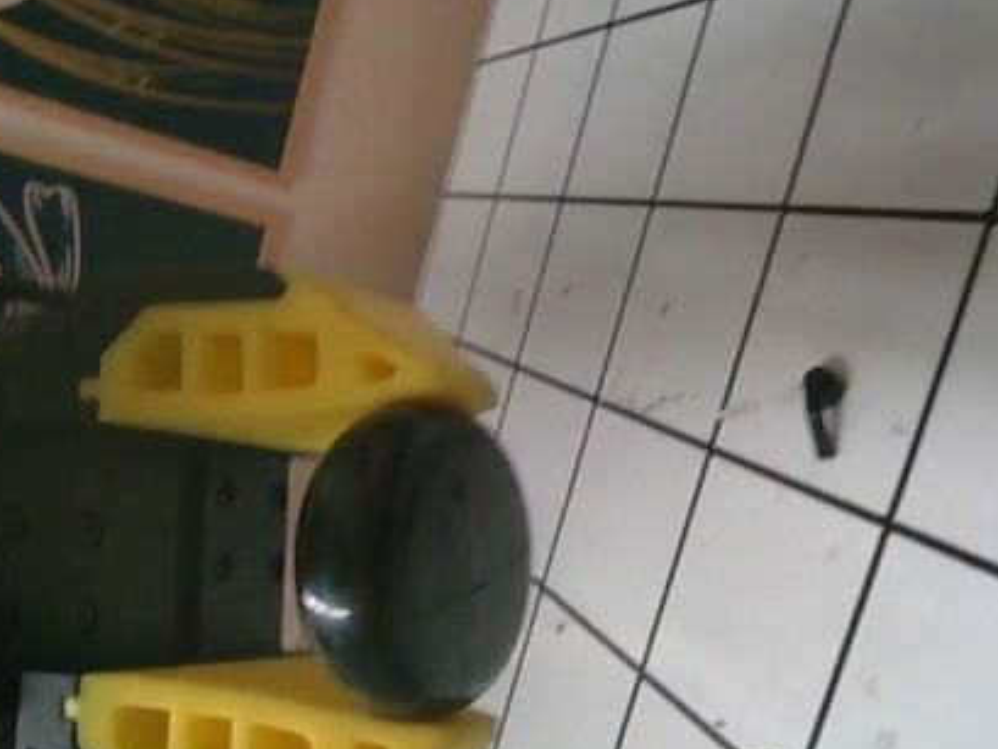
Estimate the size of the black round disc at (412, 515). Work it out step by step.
Physical size: about 4.6 cm
Edges: (412, 403), (412, 716)
Size in pixels = 716 - 403 = 313 px
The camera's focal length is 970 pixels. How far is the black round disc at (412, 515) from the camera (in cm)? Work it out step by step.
Distance = focal length * physical size / size in pixels = 970 * 4.6 / 313 = 14.3 cm
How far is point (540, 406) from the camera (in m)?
0.535
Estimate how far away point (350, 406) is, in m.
0.151
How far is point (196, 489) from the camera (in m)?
0.198
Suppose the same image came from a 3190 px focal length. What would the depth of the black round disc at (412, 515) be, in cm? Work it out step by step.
Distance = focal length * physical size / size in pixels = 3190 * 4.6 / 313 = 46.9 cm
